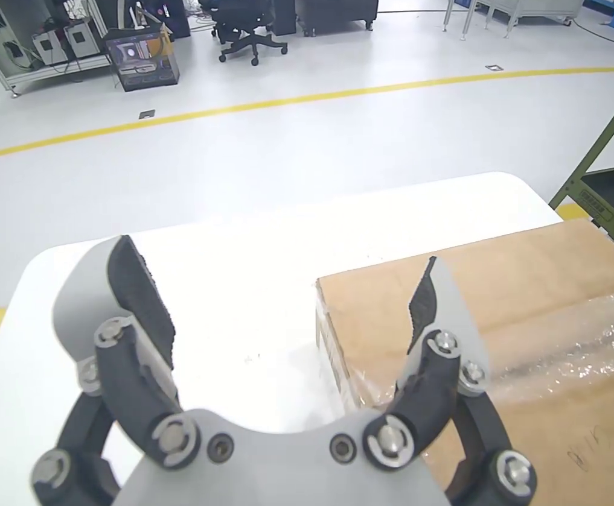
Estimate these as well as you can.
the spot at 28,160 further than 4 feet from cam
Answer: yes
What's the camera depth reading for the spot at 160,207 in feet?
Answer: 4.6
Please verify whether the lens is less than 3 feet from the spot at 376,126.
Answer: no
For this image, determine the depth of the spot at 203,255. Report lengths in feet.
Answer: 1.6
